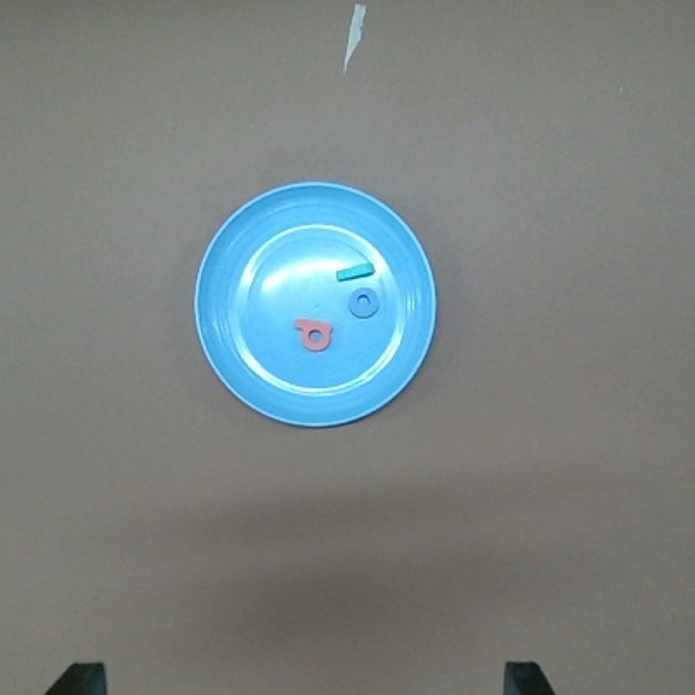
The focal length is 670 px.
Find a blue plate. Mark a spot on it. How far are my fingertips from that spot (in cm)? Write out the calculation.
Where the fingertips would meet: at (308, 677), depth ~ 16.4 cm
Blue plate: at (259, 364), depth ~ 57.3 cm
Forward = object depth - fingertip depth = 57.3 - 16.4 = 40.9 cm
Right of the fingertips ~ -6.7 cm
Down from the fingertips ~ -11.2 cm
Distance = sqrt(forward**2 + right**2 + down**2) = sqrt(40.9**2 + (-6.7)**2 + (-11.2)**2) = 42.9 cm
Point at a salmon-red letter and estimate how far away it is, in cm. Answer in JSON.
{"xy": [314, 333], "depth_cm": 57.1}
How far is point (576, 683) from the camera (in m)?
0.616
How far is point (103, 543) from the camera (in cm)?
60.0
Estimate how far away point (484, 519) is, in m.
0.597
